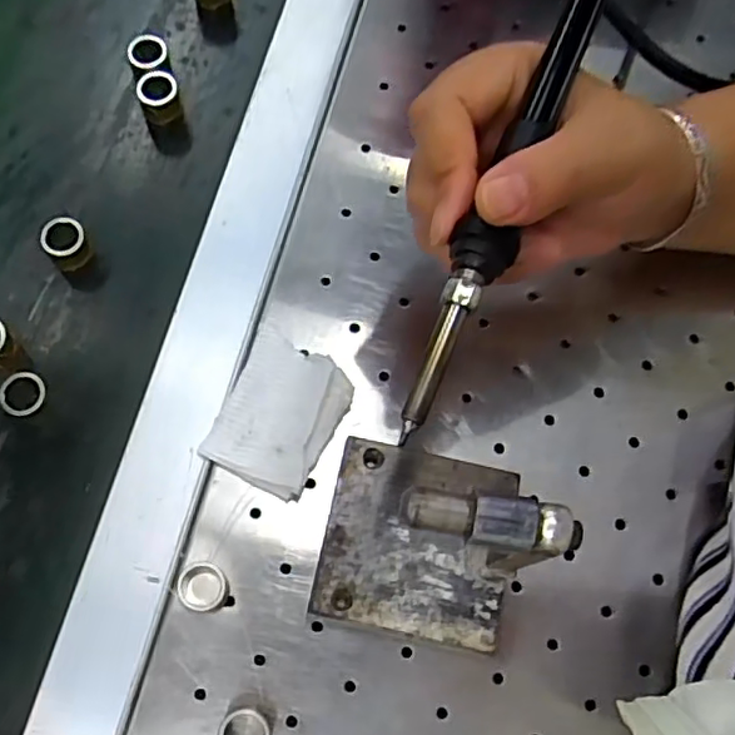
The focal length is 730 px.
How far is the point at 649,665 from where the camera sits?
0.31m

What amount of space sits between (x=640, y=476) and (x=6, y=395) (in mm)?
288

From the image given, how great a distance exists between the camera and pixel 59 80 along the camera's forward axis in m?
0.40

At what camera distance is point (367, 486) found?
0.32 metres

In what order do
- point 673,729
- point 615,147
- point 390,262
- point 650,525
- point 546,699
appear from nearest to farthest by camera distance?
1. point 673,729
2. point 615,147
3. point 546,699
4. point 650,525
5. point 390,262

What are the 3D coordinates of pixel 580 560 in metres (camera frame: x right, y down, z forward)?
(0.093, 0.086, 0.326)

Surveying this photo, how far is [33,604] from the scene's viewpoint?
0.30 m

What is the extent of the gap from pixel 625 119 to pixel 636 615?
0.20m

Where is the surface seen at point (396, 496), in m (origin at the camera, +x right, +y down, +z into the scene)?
(0.012, 0.056, 0.314)

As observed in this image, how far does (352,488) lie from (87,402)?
0.444 feet

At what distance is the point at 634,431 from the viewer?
1.152 feet

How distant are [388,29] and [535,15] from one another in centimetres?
8.4

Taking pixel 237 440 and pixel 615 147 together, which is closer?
pixel 615 147

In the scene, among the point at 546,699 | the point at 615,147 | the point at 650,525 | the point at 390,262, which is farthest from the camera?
the point at 390,262

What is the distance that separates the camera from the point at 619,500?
33.9cm

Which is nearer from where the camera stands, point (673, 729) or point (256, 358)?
point (673, 729)

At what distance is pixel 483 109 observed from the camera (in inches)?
10.26

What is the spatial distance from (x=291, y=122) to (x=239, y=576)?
0.779ft

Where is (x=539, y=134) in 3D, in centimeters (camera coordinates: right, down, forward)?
(5.6, -7.6, 25.9)

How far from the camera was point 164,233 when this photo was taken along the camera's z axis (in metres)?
0.38

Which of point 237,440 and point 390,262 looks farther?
point 390,262

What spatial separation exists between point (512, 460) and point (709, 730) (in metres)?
0.15

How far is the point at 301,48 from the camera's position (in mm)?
417
